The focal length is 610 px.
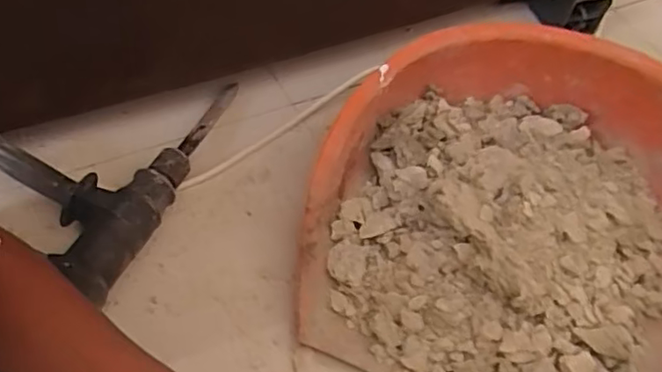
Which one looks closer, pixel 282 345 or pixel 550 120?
pixel 282 345

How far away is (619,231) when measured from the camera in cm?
73.2

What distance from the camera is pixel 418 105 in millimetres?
758

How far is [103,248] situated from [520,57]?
518 mm

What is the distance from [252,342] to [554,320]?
307 mm

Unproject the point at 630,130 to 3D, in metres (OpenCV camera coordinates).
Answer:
(0.336, -0.064, 0.789)

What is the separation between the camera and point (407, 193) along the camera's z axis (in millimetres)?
716

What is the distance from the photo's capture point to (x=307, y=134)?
83.1cm

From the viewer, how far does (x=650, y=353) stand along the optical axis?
709 millimetres

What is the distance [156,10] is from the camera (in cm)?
63.1

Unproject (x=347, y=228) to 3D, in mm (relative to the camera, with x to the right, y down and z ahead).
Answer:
(15, 47, 696)

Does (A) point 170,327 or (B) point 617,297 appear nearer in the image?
(A) point 170,327

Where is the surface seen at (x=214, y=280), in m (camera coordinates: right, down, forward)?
(-0.132, 0.106, 0.671)

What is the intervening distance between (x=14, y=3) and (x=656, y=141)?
0.707 metres

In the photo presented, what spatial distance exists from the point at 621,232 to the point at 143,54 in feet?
1.840

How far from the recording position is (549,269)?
2.191 ft

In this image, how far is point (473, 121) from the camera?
0.784m

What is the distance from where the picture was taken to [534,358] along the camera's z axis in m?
0.650

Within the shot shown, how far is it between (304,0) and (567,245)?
0.396 metres

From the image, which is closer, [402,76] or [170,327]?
[170,327]

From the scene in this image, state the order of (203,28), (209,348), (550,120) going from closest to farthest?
(209,348) → (203,28) → (550,120)

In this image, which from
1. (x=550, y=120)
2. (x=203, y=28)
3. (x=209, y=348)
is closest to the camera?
(x=209, y=348)

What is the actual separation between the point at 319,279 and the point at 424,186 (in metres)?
0.159
